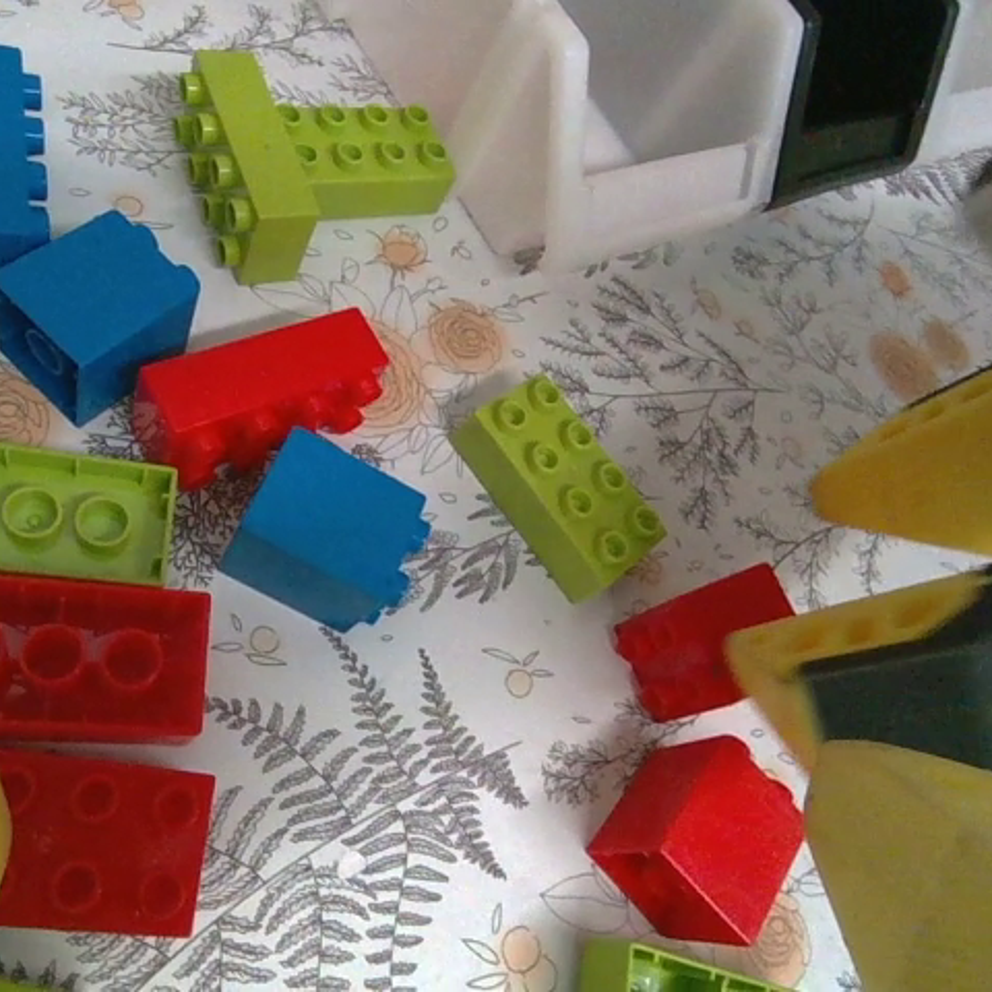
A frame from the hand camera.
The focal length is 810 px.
From which side of the photo should a sideways-moving cover start so that the green brick at (563, 494) stays visible longer than the blue brick at (96, 304), right or left?
A: right
B: left
Answer: B
If the blue brick at (96, 304) were slid straight up to the top edge of the photo, would it still be in the right half?
A: no
B: yes
Answer: A
When a scanner sweeps this picture from top to bottom, does it reach the green brick at (563, 494) earlier than the blue brick at (96, 304)?
A: yes
B: no
Answer: B
